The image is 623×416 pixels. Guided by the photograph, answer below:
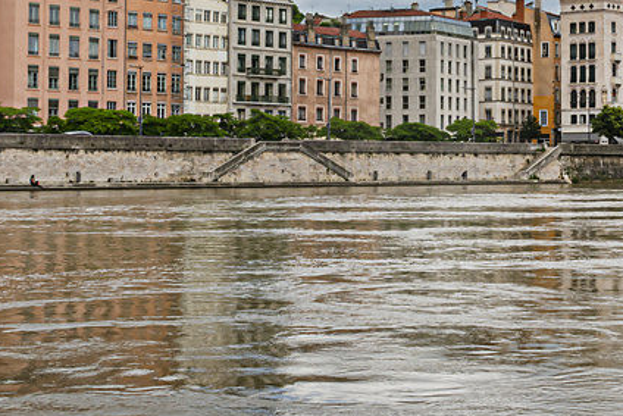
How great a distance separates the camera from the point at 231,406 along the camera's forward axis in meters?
10.1

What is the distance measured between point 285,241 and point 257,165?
50481 mm

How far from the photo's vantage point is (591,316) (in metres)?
15.4

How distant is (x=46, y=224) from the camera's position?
36.6m

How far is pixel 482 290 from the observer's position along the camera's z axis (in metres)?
18.8

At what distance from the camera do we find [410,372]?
1160 cm

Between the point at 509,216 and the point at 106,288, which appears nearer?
the point at 106,288

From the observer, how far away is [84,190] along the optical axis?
228 ft

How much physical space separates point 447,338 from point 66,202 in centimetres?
4207

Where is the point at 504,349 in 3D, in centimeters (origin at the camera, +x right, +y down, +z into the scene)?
(213, 155, 1297)

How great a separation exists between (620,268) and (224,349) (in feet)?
37.1

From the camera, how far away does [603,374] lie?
11362mm

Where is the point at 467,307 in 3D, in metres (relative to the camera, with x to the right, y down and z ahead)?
(2.20, 1.40, 16.49)

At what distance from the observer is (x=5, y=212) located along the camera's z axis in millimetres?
43757

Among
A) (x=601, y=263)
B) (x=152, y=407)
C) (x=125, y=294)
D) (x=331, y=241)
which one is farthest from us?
(x=331, y=241)

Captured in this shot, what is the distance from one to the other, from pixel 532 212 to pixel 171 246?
22.4 metres

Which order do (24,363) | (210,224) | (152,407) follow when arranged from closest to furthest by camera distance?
(152,407) → (24,363) → (210,224)

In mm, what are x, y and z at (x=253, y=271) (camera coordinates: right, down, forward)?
(-1045, 1144, 21879)

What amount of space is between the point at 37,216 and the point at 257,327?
27.6 metres

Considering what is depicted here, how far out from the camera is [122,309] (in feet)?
54.0

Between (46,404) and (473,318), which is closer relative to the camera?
(46,404)

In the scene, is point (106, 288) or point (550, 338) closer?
point (550, 338)

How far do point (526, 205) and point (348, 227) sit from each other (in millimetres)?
20328
